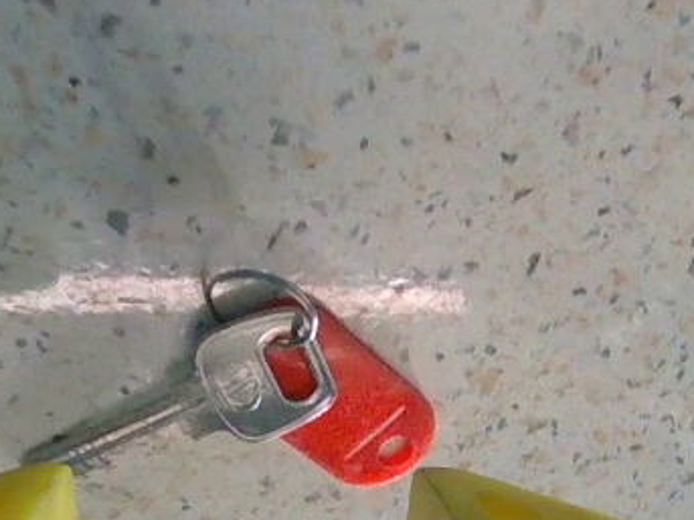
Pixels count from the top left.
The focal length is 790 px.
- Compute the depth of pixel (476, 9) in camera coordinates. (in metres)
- 0.118 metres.
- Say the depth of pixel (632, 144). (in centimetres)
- 14.0 centimetres.
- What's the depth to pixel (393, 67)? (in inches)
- 4.6 inches.
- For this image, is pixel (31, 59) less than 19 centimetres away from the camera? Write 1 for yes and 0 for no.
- 1
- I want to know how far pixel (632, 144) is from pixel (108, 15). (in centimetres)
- 9.0 centimetres.
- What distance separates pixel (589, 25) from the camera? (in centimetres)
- 12.6 centimetres.
